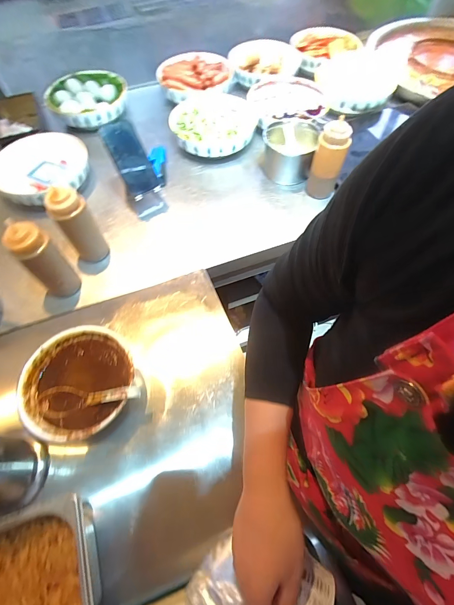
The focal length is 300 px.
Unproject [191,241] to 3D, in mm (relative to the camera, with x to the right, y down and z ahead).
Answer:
(-89, -153, 764)

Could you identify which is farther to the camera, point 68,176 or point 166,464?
point 68,176

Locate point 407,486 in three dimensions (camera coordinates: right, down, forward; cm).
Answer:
(10.1, 10.3, 17.0)

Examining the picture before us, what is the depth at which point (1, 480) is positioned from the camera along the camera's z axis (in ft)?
1.349

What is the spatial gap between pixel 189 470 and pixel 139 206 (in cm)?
58.9

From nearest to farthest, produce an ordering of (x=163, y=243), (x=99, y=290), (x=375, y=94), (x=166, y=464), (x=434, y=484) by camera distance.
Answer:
(x=434, y=484), (x=166, y=464), (x=99, y=290), (x=163, y=243), (x=375, y=94)

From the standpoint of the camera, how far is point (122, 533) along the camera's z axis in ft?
1.392

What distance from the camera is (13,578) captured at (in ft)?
1.209

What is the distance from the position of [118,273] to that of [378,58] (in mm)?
1227

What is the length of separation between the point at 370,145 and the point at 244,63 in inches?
20.00

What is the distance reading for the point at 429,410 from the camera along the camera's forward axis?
0.491 ft

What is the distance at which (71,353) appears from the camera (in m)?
0.529

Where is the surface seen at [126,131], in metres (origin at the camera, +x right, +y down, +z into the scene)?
(-0.211, -0.360, 0.636)

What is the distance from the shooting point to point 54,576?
1.237 feet

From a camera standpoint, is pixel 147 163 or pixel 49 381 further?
pixel 147 163

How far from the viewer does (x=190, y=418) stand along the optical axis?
1.676ft

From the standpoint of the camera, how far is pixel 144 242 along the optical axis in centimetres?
72.3

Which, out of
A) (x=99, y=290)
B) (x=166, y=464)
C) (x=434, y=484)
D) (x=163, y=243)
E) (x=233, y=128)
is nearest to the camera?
(x=434, y=484)

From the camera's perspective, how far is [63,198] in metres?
0.545

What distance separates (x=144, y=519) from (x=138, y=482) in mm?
49

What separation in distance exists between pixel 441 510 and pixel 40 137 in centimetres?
100.4

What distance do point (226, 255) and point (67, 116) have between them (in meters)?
0.625

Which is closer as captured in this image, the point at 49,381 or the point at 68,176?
the point at 49,381
